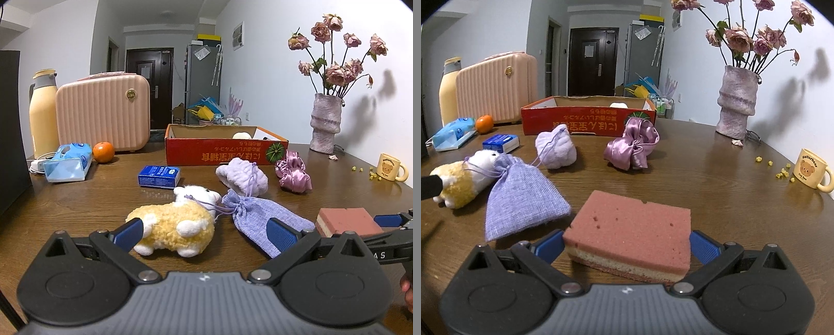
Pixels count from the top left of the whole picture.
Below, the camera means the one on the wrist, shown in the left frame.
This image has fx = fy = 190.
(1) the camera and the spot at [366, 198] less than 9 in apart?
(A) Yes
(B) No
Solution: (B) No
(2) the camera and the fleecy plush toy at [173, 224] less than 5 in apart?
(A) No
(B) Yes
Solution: (A) No
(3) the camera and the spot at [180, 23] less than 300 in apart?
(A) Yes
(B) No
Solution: (A) Yes
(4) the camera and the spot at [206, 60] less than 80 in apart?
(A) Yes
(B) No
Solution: (B) No
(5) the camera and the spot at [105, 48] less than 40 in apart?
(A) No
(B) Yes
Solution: (A) No
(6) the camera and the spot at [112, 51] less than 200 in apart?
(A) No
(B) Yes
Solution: (B) Yes
